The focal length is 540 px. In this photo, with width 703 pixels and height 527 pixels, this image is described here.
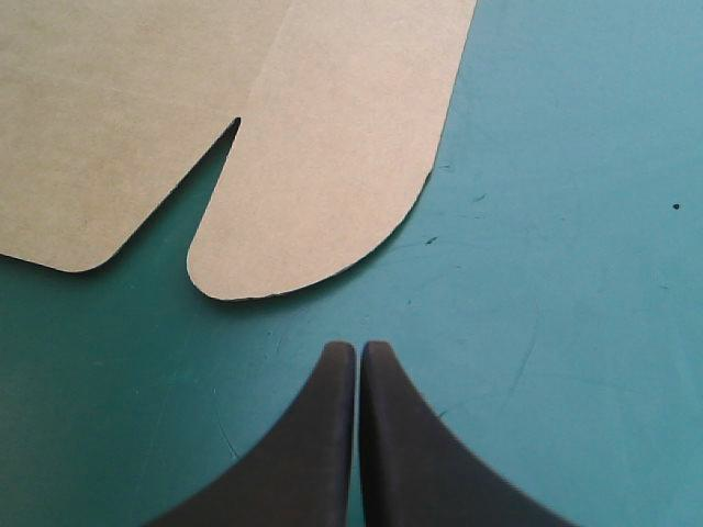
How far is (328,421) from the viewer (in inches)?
3.35

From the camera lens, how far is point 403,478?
7.0cm

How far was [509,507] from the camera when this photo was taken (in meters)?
0.063

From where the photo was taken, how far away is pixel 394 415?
3.42 inches

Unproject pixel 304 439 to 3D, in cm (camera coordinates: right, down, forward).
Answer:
(-0.7, 2.9, 7.9)

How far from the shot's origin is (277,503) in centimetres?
6.3

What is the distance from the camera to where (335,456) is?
7.6cm

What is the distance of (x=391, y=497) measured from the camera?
0.065 metres

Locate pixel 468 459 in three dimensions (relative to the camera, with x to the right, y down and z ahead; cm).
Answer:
(1.6, 3.1, 7.6)

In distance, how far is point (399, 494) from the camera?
66 millimetres

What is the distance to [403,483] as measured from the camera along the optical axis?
0.068 metres

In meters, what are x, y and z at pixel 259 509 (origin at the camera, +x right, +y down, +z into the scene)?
(-0.010, 0.030, 0.061)
